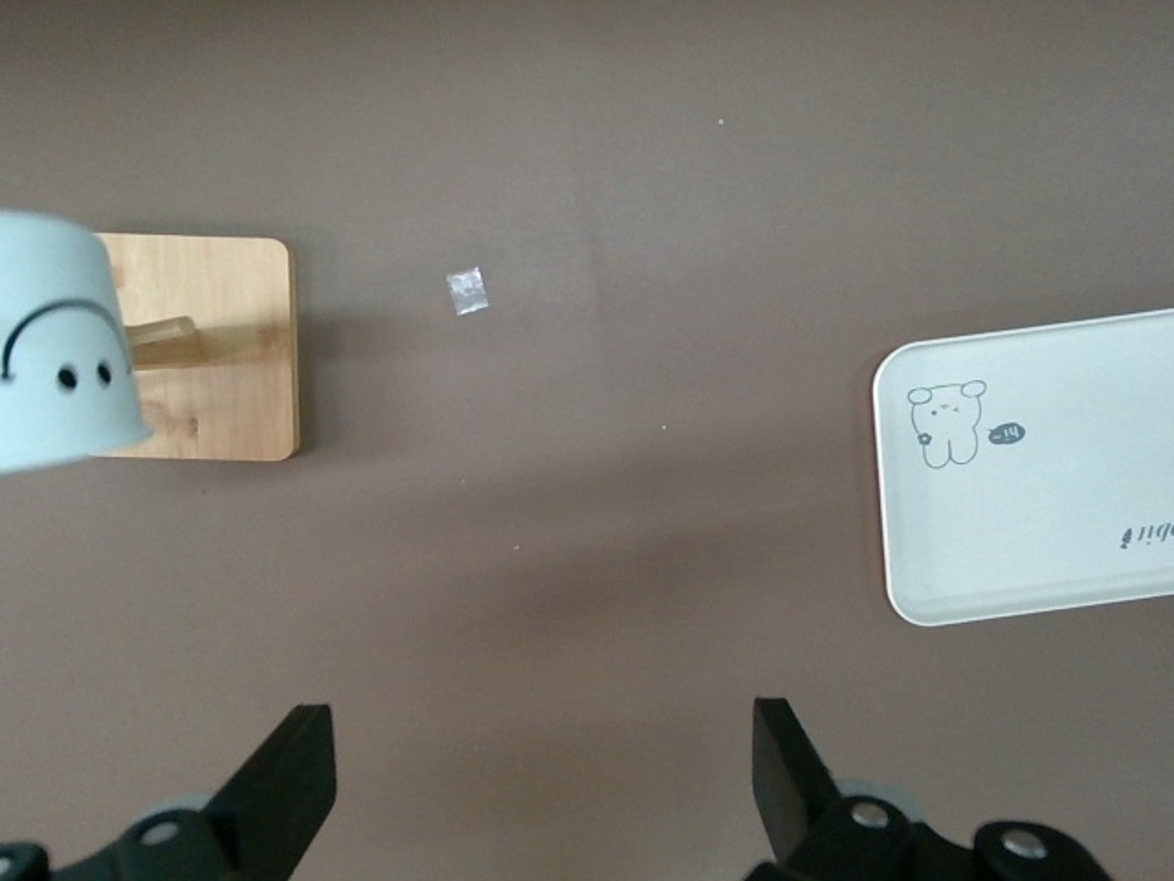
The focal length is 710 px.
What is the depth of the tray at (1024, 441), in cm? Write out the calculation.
Actual size ≈ 21.8 cm
Edge pixels: (1015, 331), (1050, 608)
Size in pixels = √((1050 - 1015)² + (608 - 331)²) = 279 px
Distance from the camera = focal length × actual size / size in pixels = 710 × 21.8 / 279 = 55.5 cm
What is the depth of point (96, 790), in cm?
56.4
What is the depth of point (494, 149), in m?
0.499
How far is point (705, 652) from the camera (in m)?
0.555
